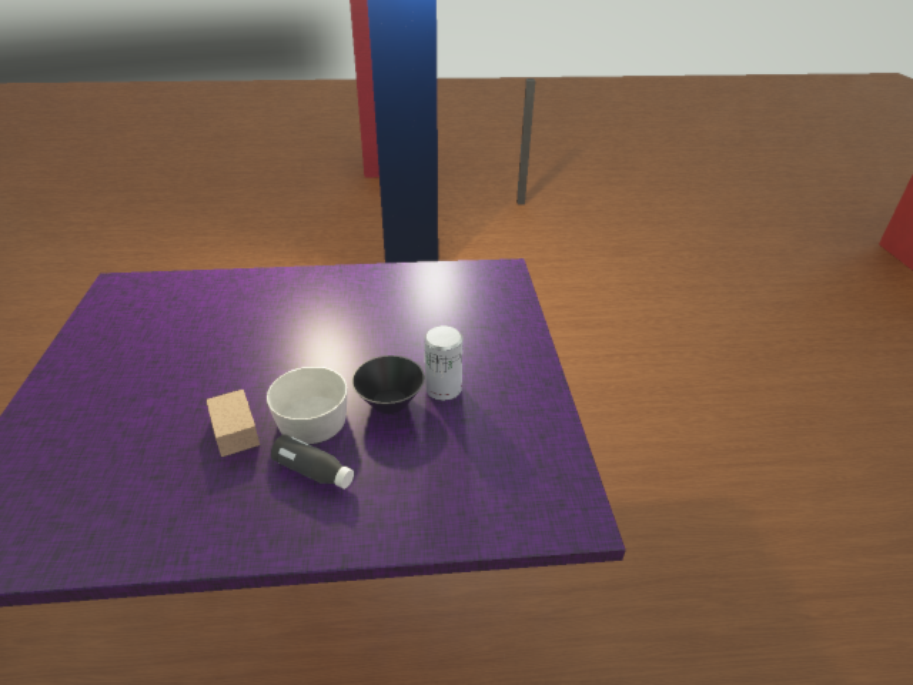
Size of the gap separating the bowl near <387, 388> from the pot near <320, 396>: 1 cm
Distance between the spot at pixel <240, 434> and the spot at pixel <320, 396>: 16 cm
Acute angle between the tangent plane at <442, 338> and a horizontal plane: 1 deg
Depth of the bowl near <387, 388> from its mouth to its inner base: 5 cm
